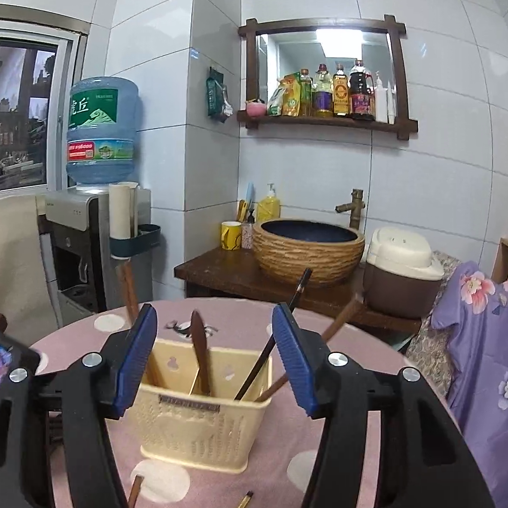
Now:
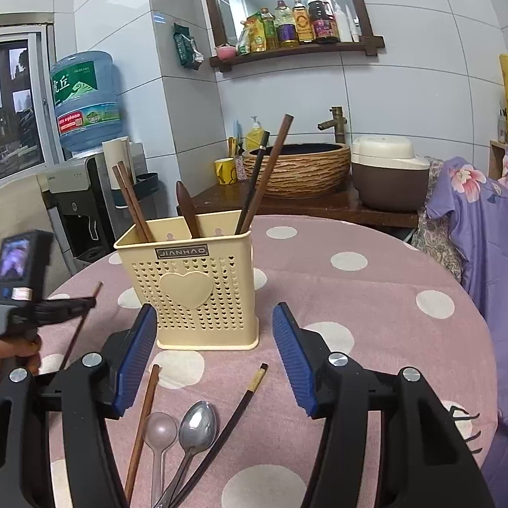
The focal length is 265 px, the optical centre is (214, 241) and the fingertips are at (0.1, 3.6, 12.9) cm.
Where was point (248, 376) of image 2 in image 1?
[232, 501]
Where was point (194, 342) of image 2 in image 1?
[181, 458]
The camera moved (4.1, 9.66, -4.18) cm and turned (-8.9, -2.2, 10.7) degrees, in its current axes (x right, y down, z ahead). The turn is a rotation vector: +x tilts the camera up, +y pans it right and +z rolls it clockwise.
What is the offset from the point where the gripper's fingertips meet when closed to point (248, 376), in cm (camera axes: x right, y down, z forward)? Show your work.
In image 1: (232, 501)
Lens distortion: too large to triangulate
Depth by eye: about 26.5 cm
Right of the camera: about 3.7 cm
Down from the camera: about 15.0 cm
Offset = (right, down, depth) - fingertips = (3.7, 15.0, 26.5) - (0.1, 3.6, 12.9) = (3.6, 11.4, 13.6) cm
Between the fingers? no
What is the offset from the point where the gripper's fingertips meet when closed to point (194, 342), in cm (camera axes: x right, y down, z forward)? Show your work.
In image 1: (181, 458)
Lens distortion: too large to triangulate
Depth by eye: about 31.2 cm
Right of the camera: about -2.5 cm
Down from the camera: about 12.5 cm
Offset = (right, down, depth) - fingertips = (-2.5, 12.5, 31.2) - (0.1, 3.6, 12.9) = (-2.6, 8.9, 18.3) cm
Between the fingers? no
